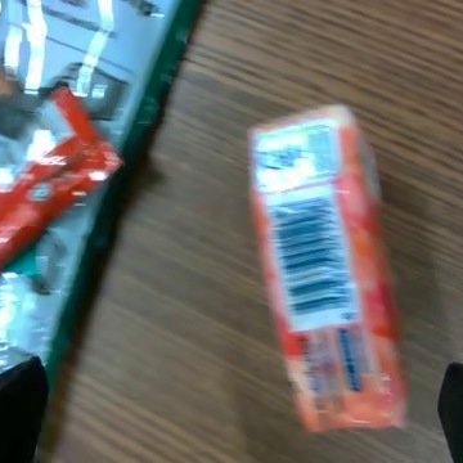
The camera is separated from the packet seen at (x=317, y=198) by 9 cm.
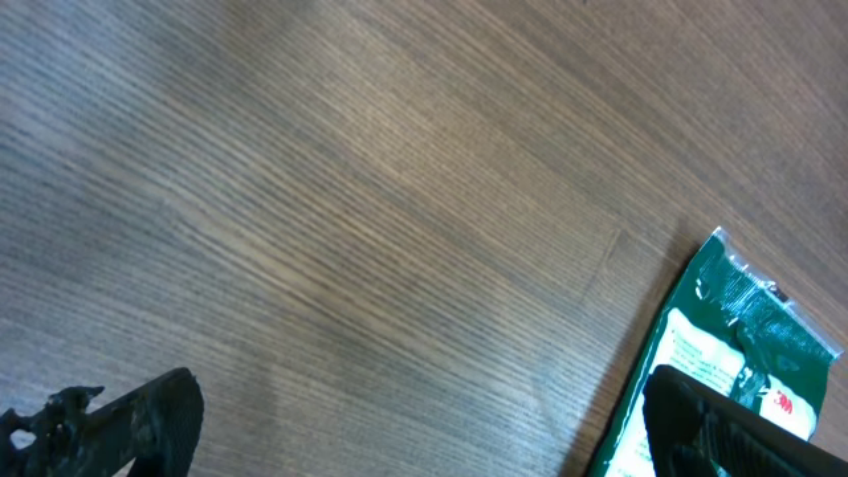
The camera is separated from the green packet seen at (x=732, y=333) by 22 cm.
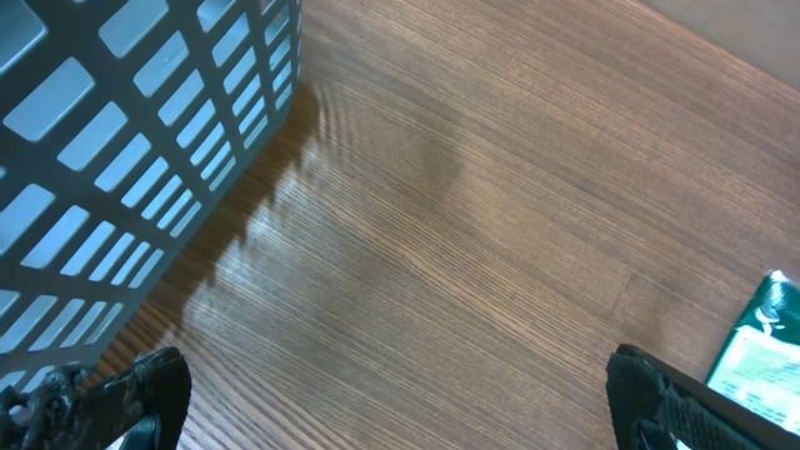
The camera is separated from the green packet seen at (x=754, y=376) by 31 cm.
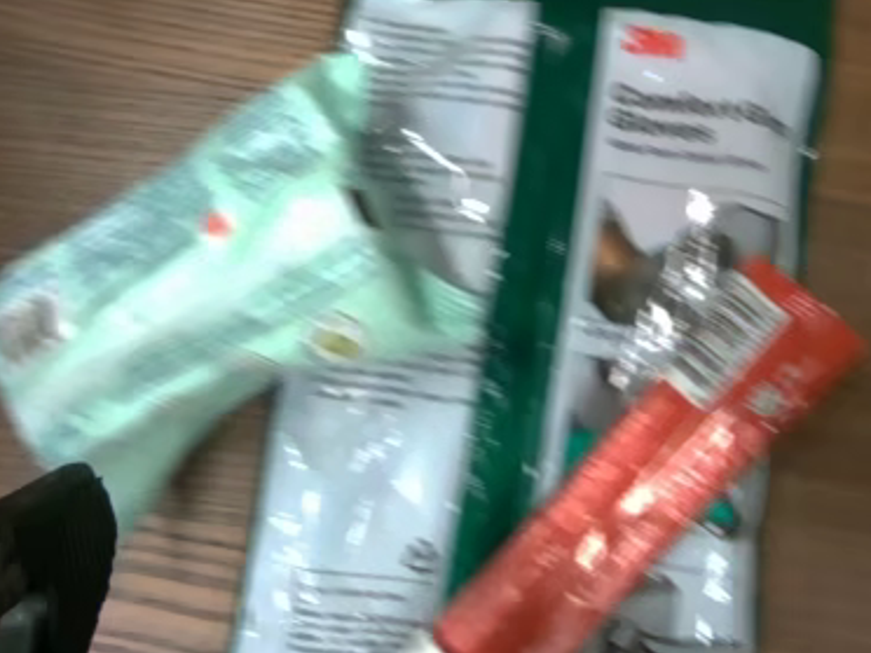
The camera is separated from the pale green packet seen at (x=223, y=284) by 17 cm.
